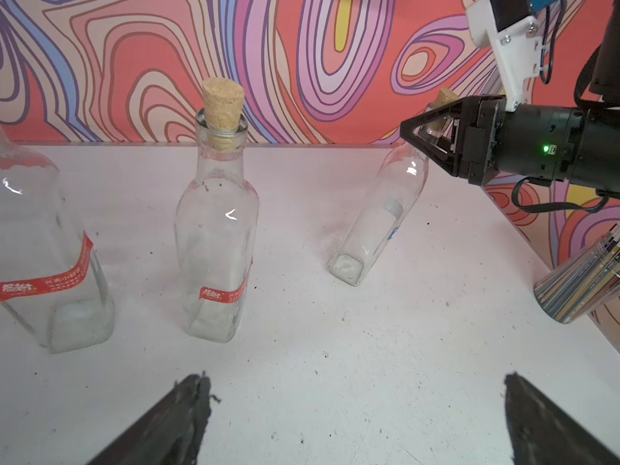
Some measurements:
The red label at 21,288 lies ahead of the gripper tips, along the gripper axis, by 108 mm.
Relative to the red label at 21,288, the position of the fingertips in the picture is lower.
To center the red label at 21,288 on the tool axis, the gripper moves 233 mm left and 48 mm down.
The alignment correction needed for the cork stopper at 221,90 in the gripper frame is 72 mm left and 73 mm up.
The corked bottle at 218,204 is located 159 mm from the end effector's fingertips.
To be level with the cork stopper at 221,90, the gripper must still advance 119 mm.
